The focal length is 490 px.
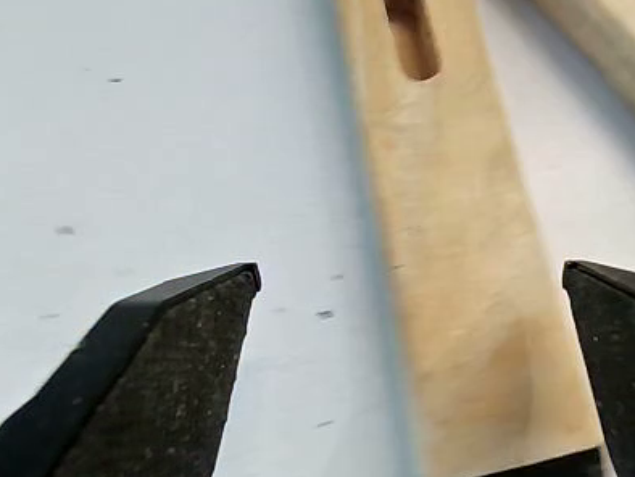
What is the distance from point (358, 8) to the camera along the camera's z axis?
13.3cm

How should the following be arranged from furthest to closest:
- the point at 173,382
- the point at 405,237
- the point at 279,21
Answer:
1. the point at 279,21
2. the point at 405,237
3. the point at 173,382

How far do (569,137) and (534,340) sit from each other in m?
0.07

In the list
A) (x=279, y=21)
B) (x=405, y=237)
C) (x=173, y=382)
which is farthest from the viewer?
(x=279, y=21)

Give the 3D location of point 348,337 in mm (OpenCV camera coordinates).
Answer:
(8, 26, 126)

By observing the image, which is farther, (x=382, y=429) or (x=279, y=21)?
(x=279, y=21)

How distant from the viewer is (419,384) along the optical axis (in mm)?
100

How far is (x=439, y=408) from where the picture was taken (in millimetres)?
98

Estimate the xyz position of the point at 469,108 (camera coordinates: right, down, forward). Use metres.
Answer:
(0.038, -0.032, 0.118)

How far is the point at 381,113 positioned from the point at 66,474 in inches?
3.77

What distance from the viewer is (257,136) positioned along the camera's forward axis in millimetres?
150

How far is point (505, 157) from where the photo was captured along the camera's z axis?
112 mm

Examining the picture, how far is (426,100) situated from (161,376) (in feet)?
0.29

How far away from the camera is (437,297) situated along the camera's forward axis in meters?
0.10

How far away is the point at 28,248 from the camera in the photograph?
0.15 metres

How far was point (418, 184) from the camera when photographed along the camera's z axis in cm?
11.3

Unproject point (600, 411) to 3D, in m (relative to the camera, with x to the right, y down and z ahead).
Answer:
(0.048, 0.029, 0.076)

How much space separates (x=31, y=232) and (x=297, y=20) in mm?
100

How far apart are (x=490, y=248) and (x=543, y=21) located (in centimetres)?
8.9

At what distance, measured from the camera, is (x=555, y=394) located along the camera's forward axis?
0.09 meters

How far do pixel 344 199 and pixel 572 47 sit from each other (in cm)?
8.6

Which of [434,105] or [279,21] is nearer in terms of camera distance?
[434,105]

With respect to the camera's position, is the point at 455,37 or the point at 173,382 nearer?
the point at 173,382
